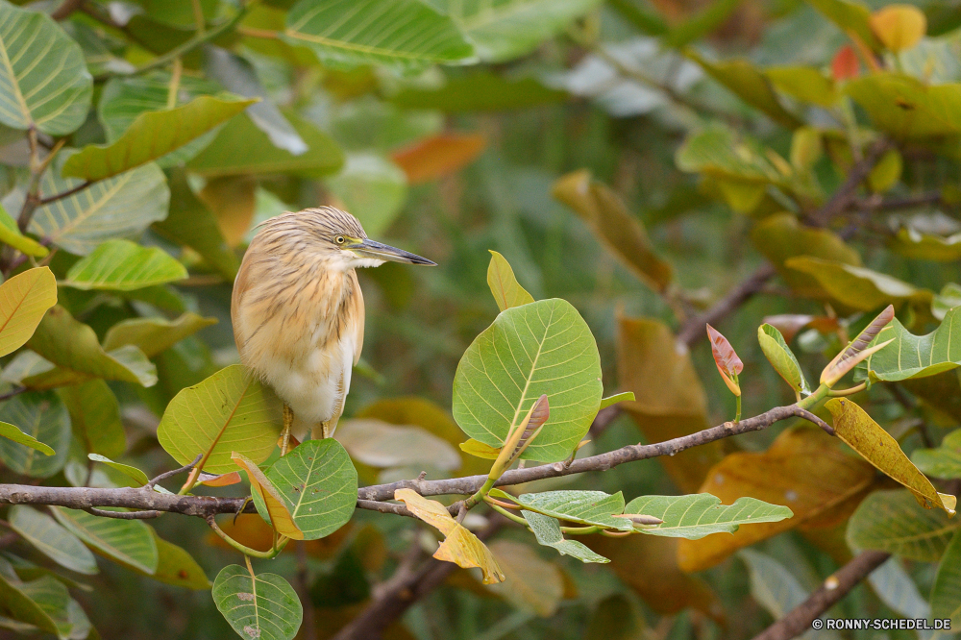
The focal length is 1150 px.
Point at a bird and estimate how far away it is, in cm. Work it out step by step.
Pixel: (306, 312)
Endpoints: (283, 455), (317, 207)
Size in pixels = √((317 - 283)² + (455 - 207)²) = 250 px
True size ≈ 21.1 cm
Depth = focal length · true size / size in pixels = 1150 · 21.1 / 250 = 97.1 cm
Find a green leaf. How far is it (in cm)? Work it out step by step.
Pixel: (153, 136)
Endpoints: (64, 175), (255, 100)
Size in pixels = √((255 - 64)² + (175 - 100)²) = 205 px
True size ≈ 16.6 cm
Depth = focal length · true size / size in pixels = 1150 · 16.6 / 205 = 93.1 cm
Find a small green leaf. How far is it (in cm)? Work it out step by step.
Pixel: (702, 514)
Endpoints: (626, 512), (793, 514)
Size in pixels = √((793 - 626)² + (514 - 512)²) = 167 px
True size ≈ 11.0 cm
Depth = focal length · true size / size in pixels = 1150 · 11.0 / 167 = 75.7 cm
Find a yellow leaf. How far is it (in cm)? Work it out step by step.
Pixel: (884, 453)
Endpoints: (827, 401), (953, 514)
Size in pixels = √((953 - 827)² + (514 - 401)²) = 169 px
True size ≈ 11.3 cm
Depth = focal length · true size / size in pixels = 1150 · 11.3 / 169 = 76.9 cm
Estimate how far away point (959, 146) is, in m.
1.259
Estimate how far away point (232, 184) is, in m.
1.265
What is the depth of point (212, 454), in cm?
83.1
